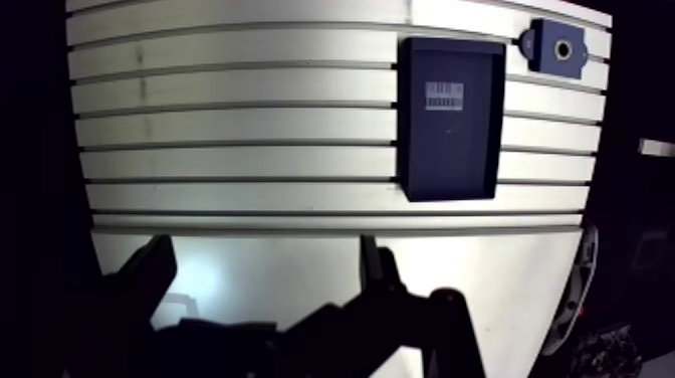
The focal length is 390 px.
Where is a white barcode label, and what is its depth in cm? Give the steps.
Position in the image: (444, 93)
Edge pixels: (444, 81), (444, 110)
Apparent size = 110 − 81 = 29 px
Physical size ≈ 3.6 cm
Depth = focal length × physical size / apparent size = 390 × 3.6 / 29 = 48.4 cm
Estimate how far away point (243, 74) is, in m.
0.451
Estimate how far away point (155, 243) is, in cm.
15.0
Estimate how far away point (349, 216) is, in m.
0.528
